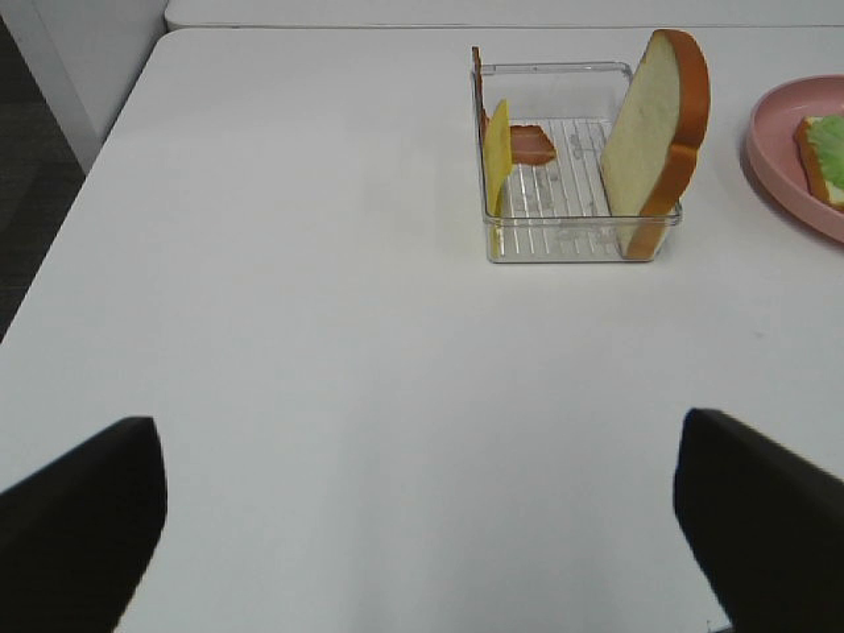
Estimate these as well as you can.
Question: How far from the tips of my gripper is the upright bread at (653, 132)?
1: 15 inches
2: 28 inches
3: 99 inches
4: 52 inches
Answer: 1

